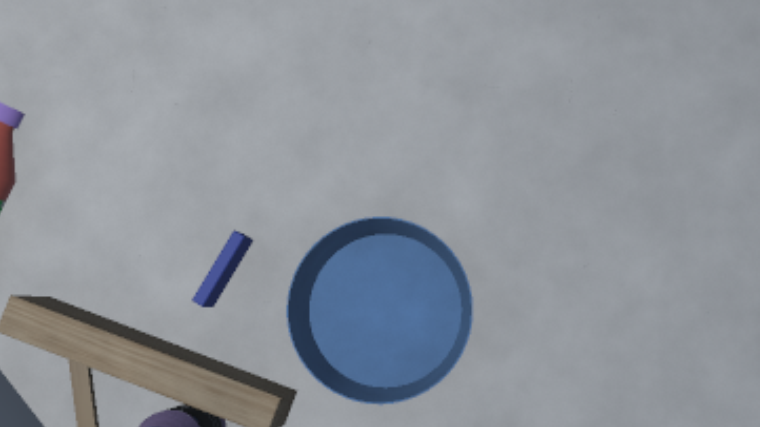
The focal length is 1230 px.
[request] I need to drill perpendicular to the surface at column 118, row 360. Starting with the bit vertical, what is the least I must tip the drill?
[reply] 0°
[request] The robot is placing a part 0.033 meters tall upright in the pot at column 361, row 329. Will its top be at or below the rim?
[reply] yes
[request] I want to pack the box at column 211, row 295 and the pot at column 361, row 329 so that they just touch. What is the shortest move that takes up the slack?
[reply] 0.052 meters
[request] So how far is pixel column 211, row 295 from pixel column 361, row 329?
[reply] 0.117 meters
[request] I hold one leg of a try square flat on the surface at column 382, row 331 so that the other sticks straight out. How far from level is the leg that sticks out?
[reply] 90°
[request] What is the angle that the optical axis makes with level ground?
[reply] 84°
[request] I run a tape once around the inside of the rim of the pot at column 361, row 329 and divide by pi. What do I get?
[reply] 0.132 meters
